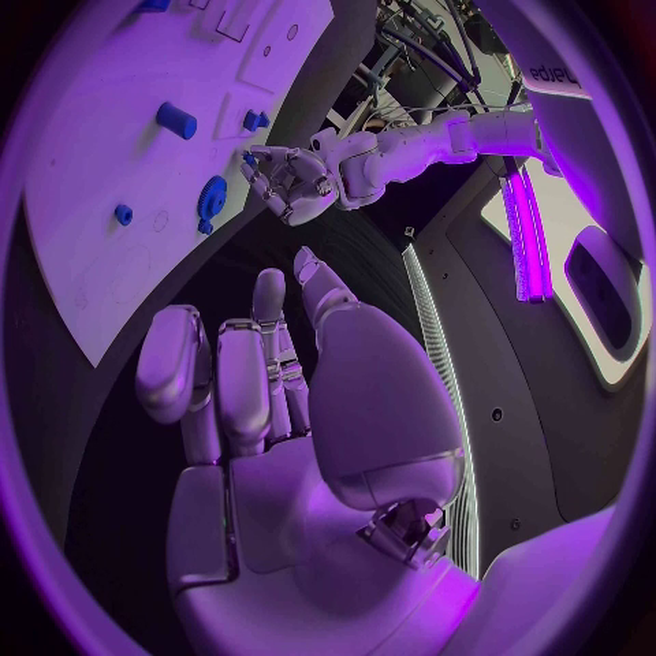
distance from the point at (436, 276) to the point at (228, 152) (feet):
8.7
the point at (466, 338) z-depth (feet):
5.0
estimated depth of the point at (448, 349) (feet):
5.5
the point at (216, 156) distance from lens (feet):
0.6
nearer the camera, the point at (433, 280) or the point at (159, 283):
point at (159, 283)
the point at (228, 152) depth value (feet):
0.7
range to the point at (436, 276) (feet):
7.2
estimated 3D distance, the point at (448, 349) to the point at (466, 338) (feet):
0.7
